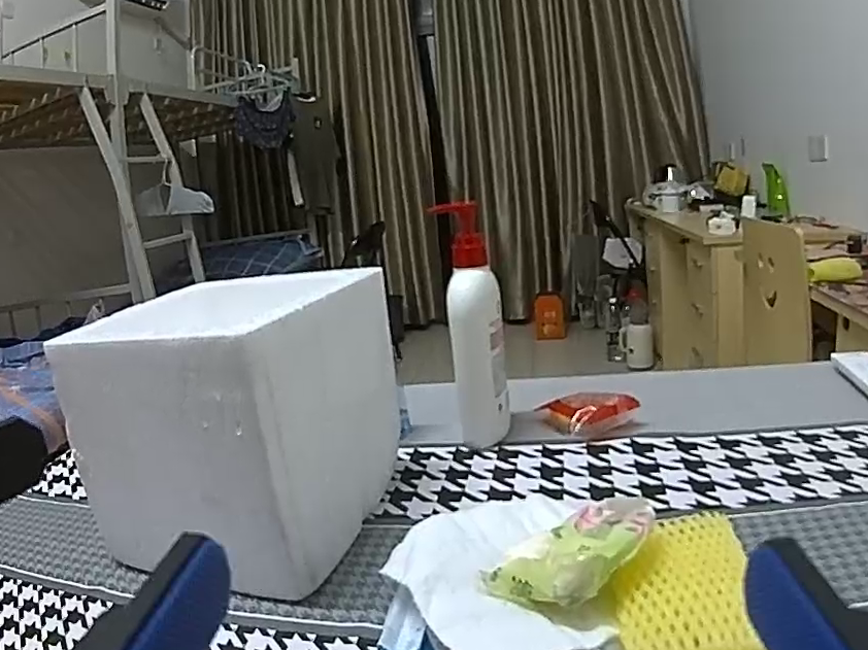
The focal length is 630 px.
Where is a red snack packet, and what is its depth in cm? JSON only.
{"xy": [588, 412], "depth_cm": 52.6}
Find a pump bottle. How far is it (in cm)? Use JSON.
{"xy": [478, 358], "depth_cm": 50.4}
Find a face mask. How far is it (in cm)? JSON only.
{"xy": [404, 637], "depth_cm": 28.5}
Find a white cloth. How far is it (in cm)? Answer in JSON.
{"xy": [485, 585], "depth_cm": 28.7}
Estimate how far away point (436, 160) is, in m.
3.986
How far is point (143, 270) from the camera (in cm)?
182.3
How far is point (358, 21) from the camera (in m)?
3.639
